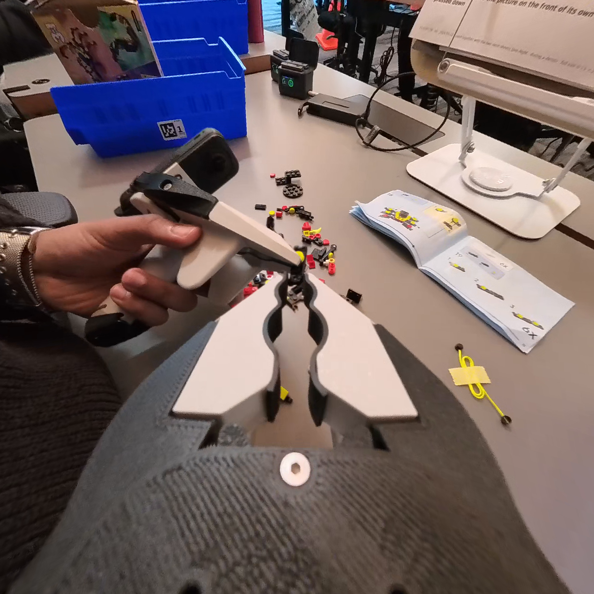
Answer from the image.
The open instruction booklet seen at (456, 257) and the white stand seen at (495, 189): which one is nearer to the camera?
the open instruction booklet
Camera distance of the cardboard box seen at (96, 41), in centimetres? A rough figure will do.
approximately 39cm
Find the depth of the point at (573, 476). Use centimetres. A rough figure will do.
approximately 19cm
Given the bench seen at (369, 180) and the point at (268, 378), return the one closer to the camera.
the point at (268, 378)
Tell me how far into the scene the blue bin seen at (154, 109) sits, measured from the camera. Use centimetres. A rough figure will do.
approximately 40cm
